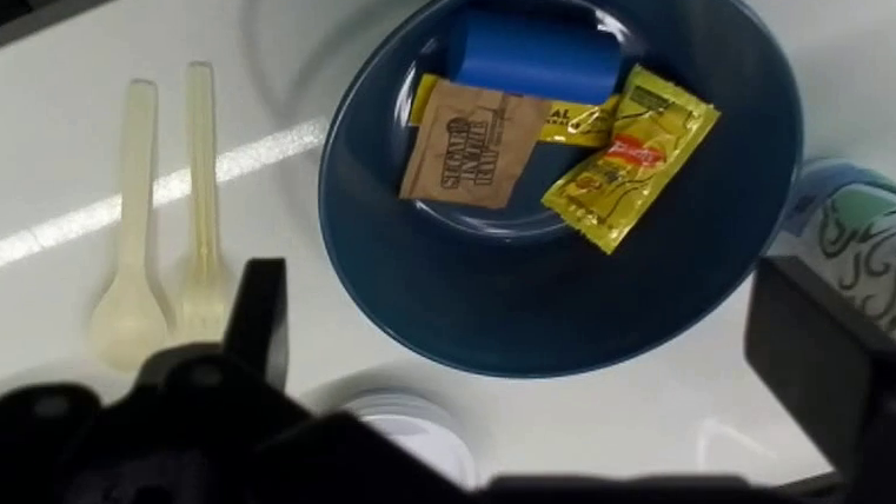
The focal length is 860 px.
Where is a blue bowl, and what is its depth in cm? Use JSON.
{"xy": [483, 284], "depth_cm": 38.4}
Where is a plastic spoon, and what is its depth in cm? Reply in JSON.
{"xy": [127, 325], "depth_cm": 40.9}
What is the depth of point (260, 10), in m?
0.34
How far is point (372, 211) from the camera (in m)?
0.36
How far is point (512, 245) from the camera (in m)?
0.40
